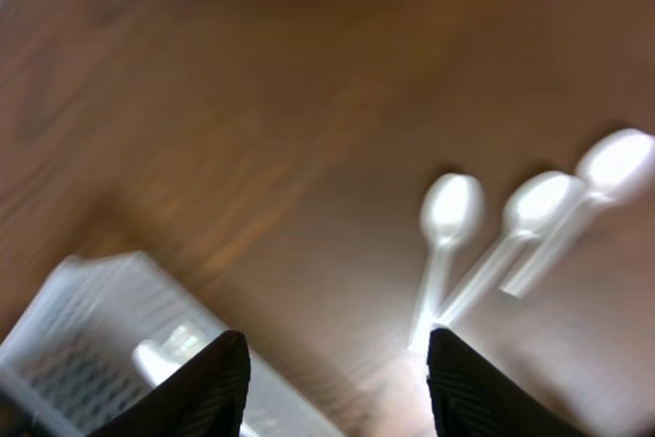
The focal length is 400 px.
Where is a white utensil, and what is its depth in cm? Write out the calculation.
Pixel: (546, 193)
Opposite edges: (436, 320), (564, 174)
Size in pixels = √((564 − 436)² + (320 − 174)²) = 194 px
Physical size ≈ 16.9 cm
Distance = focal length × physical size ÷ size in pixels = 400 × 16.9 ÷ 194 = 34.8 cm
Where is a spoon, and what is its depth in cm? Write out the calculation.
Pixel: (621, 163)
Opposite edges: (501, 284), (650, 135)
Size in pixels = √((650 − 501)² + (284 − 135)²) = 211 px
Physical size ≈ 17.2 cm
Distance = focal length × physical size ÷ size in pixels = 400 × 17.2 ÷ 211 = 32.6 cm
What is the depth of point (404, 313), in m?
0.37
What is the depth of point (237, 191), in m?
0.37
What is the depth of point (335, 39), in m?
0.34
